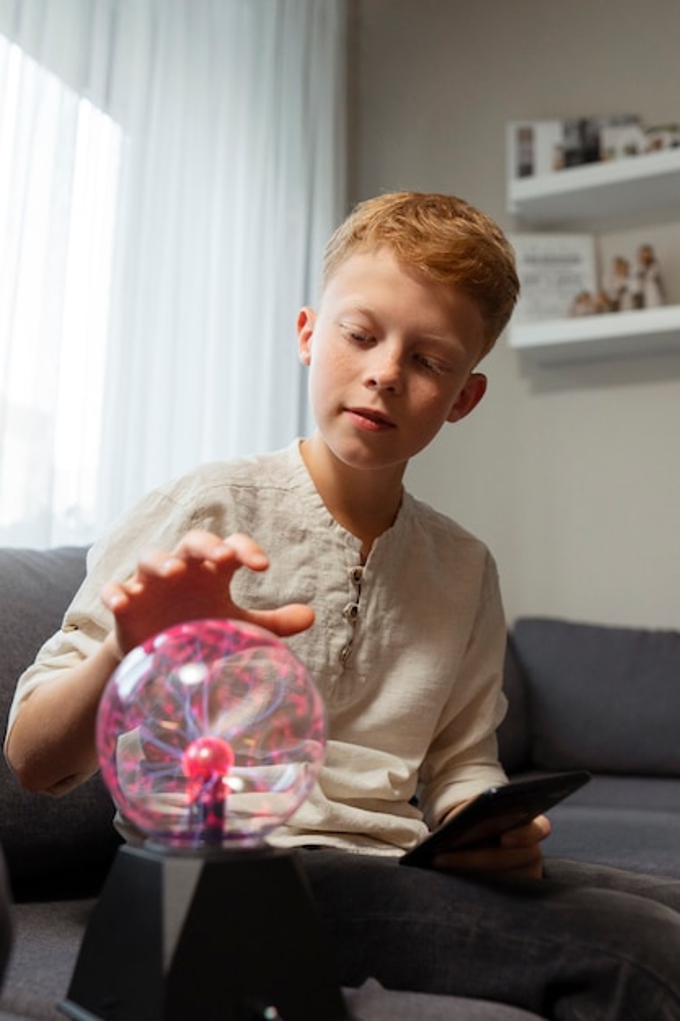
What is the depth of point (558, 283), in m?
3.06
